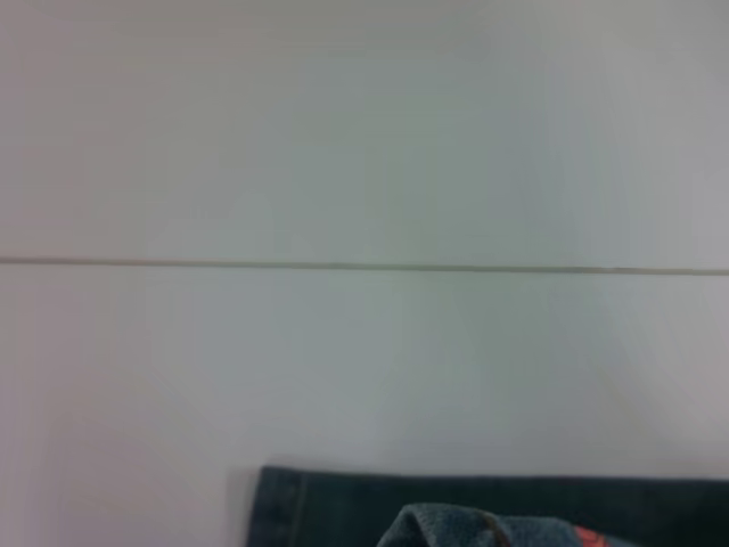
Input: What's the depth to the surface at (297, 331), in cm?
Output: 33.9 cm
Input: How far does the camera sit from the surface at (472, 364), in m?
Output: 0.352 m
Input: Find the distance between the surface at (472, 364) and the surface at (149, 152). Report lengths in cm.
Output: 20.9 cm
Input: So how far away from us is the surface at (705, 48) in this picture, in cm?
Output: 63.9 cm
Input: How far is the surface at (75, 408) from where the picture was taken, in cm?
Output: 29.1 cm
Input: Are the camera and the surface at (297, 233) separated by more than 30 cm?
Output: Yes
